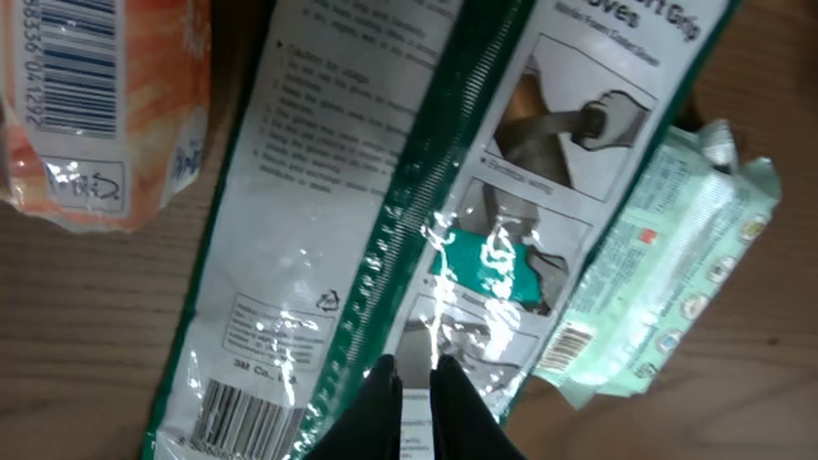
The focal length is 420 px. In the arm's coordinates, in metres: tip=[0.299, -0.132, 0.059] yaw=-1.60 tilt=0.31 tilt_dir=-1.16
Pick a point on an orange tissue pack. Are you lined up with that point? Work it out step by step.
Orange tissue pack: at (109, 104)
Going straight down, the gripper lands at: (364, 278)
Offset right in the image ≈ -0.054 m
Offset up in the image ≈ 0.059 m
Image right, in the arm's axes = (cos(yaw), sin(yaw)) = (cos(-1.60), sin(-1.60)) = (-0.029, -1.000)
Image up, in the arm's axes = (-sin(yaw), cos(yaw)) = (1.000, -0.029)
Move = offset right · image right + offset up · image up = -0.054 · (-0.029, -1.000) + 0.059 · (1.000, -0.029) = (0.061, 0.052) m
Target = tip + move = (0.299, -0.132) + (0.061, 0.052) = (0.360, -0.080) m
Distance to move = √(0.061² + 0.052²) = 0.080 m
Lined up (within 0.02 m)? 0.080 ≥ 0.02, so no
